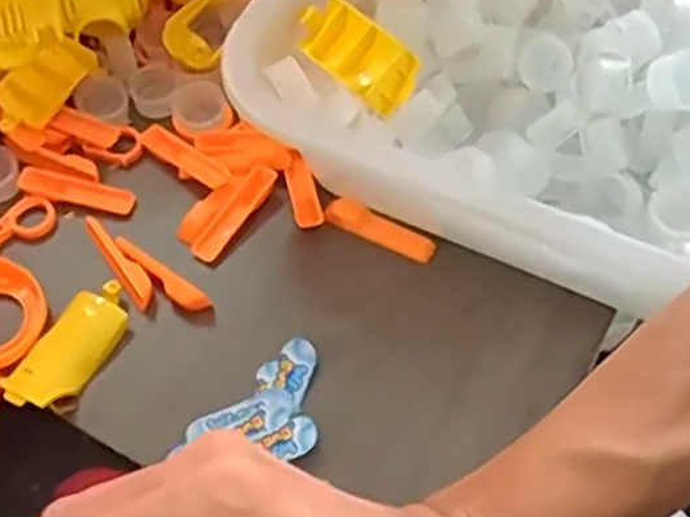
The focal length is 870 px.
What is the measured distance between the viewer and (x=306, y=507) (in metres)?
0.209

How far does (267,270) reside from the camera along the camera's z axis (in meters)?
0.446

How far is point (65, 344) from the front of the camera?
0.417m

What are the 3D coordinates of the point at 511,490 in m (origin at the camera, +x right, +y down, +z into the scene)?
(0.046, 0.064, 0.242)

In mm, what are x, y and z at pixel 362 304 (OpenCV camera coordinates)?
(9, 23, 436)

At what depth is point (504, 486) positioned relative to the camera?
24.4 centimetres

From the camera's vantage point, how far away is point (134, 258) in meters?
0.444

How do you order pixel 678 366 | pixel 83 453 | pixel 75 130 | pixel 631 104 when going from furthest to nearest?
pixel 75 130 > pixel 631 104 > pixel 83 453 > pixel 678 366

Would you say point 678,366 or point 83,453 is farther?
point 83,453

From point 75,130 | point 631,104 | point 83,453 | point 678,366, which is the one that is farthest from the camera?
point 75,130

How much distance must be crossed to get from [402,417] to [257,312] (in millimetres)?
90

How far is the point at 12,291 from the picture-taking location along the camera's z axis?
0.437 m

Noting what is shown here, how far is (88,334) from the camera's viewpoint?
0.422m

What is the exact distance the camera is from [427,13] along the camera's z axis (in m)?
0.458

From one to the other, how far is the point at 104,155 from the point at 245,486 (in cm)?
32.1

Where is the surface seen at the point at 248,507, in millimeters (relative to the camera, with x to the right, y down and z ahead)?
(-23, 59, 203)

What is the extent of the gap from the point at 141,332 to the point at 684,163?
0.278m

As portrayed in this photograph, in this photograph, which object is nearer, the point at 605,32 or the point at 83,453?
the point at 83,453

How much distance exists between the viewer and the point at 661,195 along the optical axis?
0.411 m

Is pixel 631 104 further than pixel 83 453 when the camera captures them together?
Yes

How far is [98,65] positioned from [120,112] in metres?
0.032

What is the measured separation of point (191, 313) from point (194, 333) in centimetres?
1.0

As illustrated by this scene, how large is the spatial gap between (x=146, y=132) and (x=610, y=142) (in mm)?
251
